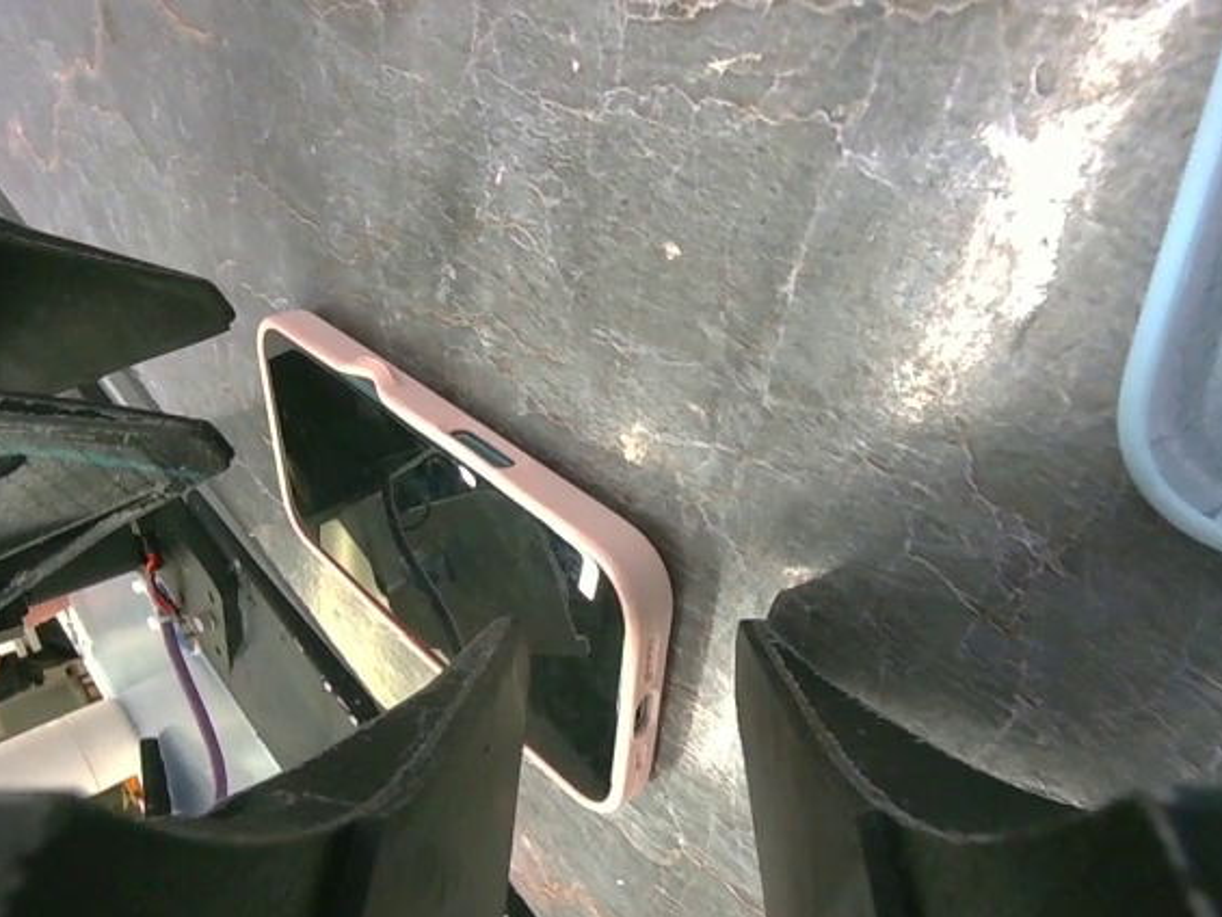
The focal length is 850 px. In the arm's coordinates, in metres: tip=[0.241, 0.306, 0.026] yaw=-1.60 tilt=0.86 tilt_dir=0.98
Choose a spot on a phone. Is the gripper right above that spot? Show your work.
Phone: pixel (440, 520)
Going straight down, the gripper lands at: (673, 617)
Error right in the image: about -0.068 m
Error up in the image: about -0.001 m
Image right, in the arm's axes = (cos(yaw), sin(yaw)) = (cos(-1.60), sin(-1.60)) = (-0.029, -1.000)
Image up, in the arm's axes = (-sin(yaw), cos(yaw)) = (1.000, -0.029)
Move = error right * image right + error up * image up = -0.068 * (-0.029, -1.000) + (-0.001) * (1.000, -0.029) = (0.001, 0.068) m
Goal = tip + move = (0.241, 0.306) + (0.001, 0.068) = (0.242, 0.374) m
Length of the move = sqrt(0.001^2 + 0.068^2) = 0.068 m
Lined up (within 0.02 m)? 0.068 >= 0.02, so no
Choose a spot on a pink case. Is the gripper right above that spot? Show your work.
Pink case: pixel (585, 520)
Going straight down, the gripper lands at: (673, 617)
Error right in the image: about -0.019 m
Error up in the image: about 0.014 m
Image right, in the arm's axes = (cos(yaw), sin(yaw)) = (cos(-1.60), sin(-1.60)) = (-0.029, -1.000)
Image up, in the arm's axes = (-sin(yaw), cos(yaw)) = (1.000, -0.029)
Move = error right * image right + error up * image up = -0.019 * (-0.029, -1.000) + 0.014 * (1.000, -0.029) = (0.015, 0.019) m
Goal = tip + move = (0.241, 0.306) + (0.015, 0.019) = (0.256, 0.325) m
Length of the move = sqrt(0.015^2 + 0.019^2) = 0.024 m
Lined up (within 0.02 m)? 0.024 >= 0.02, so no
